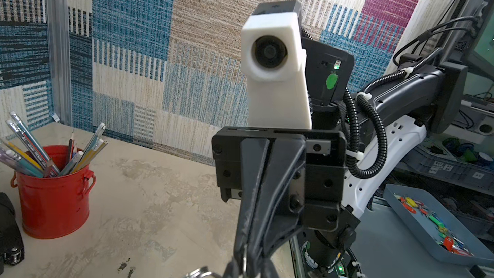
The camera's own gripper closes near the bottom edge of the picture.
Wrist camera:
Is 40 cm more than the distance from the fingertips to the green tag at (332, 78)? True or false? -> true
